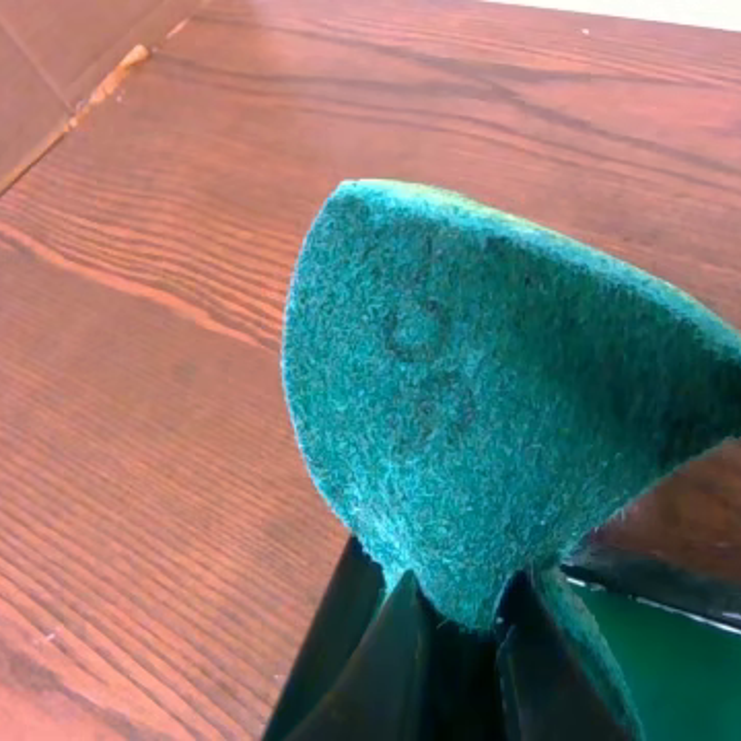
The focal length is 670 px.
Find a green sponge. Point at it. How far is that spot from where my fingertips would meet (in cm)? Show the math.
Where the fingertips would meet: at (457, 607), depth ≈ 9.5 cm
Green sponge: at (511, 373), depth ≈ 8.5 cm
Forward = object depth − fingertip depth = 8.5 − 9.5 = -1.0 cm
Right of the fingertips ≈ 0.7 cm
Down from the fingertips ≈ -3.3 cm
Distance = √(forward² + right² + down²) = √((-1.0)² + 0.7² + (-3.3)²) = 3.5 cm
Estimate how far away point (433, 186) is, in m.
0.444
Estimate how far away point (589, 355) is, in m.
0.085
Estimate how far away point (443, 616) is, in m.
0.085
